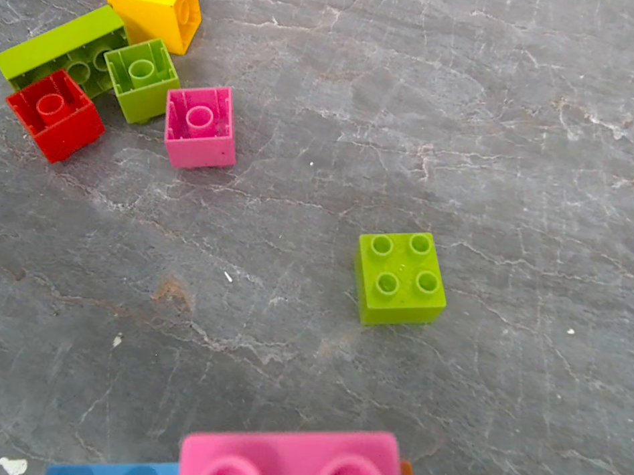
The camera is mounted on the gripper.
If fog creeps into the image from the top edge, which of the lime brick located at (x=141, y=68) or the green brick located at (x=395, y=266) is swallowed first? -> The lime brick.
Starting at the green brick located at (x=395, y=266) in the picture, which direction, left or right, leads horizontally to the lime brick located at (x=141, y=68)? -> Left.
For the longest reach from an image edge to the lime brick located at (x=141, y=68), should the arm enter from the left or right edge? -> Right.
